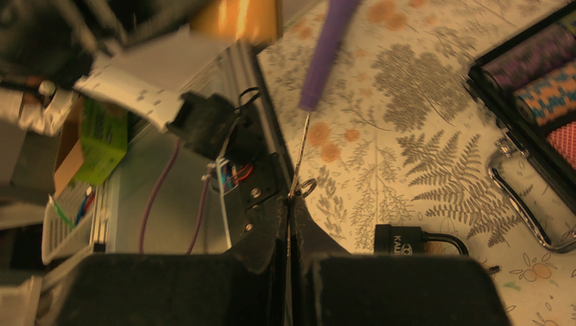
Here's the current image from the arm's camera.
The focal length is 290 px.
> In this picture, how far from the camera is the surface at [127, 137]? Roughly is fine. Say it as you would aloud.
thirty-two inches
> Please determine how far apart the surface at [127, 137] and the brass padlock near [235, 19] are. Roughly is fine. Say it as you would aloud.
thirty-one inches
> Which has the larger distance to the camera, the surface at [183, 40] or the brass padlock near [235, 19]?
the surface at [183, 40]
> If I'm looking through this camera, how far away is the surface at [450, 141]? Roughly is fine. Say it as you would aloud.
thirteen inches
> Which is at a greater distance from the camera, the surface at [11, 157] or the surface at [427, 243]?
the surface at [11, 157]
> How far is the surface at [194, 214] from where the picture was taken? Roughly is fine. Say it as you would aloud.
twenty-one inches
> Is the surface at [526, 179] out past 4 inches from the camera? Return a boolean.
true
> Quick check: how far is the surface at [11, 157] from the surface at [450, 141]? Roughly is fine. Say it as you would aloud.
ninety-nine inches
